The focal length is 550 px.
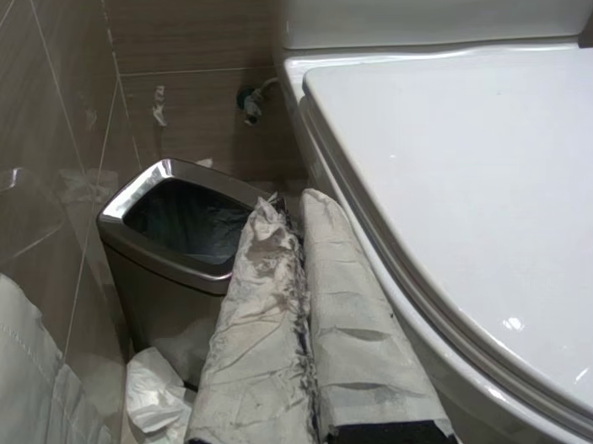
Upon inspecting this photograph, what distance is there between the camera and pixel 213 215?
809mm

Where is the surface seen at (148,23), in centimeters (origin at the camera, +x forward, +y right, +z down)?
(96.6, -26.5, -35.3)

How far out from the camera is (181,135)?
3.766 feet

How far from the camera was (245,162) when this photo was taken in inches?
48.50

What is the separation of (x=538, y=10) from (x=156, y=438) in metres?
0.763

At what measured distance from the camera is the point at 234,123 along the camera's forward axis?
1.151 meters

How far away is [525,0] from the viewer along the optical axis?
68.4 centimetres

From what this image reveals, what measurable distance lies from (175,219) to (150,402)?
0.284 meters

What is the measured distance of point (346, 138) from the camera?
585mm

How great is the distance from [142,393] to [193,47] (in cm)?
62.2

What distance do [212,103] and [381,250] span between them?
697 mm

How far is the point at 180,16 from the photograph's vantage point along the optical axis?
96.9 centimetres

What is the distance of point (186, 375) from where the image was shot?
84.2cm

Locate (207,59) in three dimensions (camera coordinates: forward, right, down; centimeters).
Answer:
(103.6, -17.2, -30.5)

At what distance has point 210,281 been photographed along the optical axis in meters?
0.658

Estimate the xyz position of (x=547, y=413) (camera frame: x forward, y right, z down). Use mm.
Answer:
(401, 177, 137)
